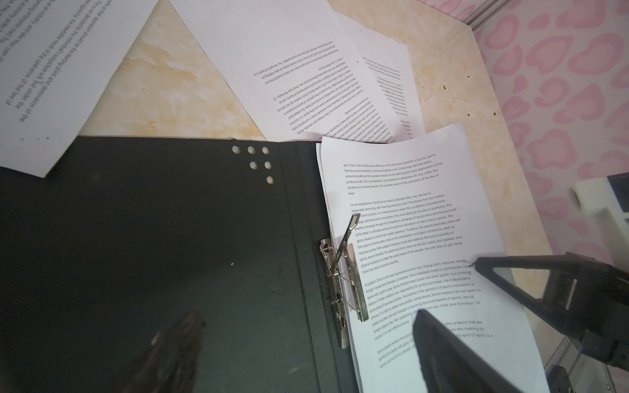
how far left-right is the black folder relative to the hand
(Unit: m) 0.116 m to the left.
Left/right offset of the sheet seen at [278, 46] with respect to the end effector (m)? 0.030 m to the left.
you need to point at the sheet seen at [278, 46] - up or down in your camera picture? Up.
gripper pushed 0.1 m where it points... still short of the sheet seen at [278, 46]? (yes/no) Yes.
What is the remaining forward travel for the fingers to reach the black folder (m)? 0.079 m.
